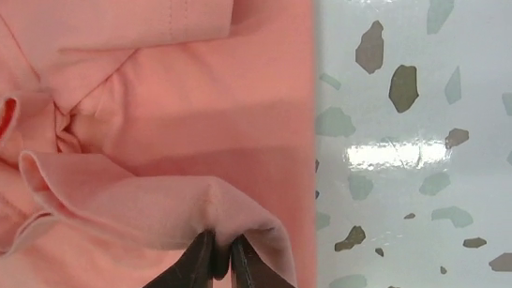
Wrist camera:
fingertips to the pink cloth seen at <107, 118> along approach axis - 0.070 meters
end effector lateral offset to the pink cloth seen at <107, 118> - 0.059 meters left
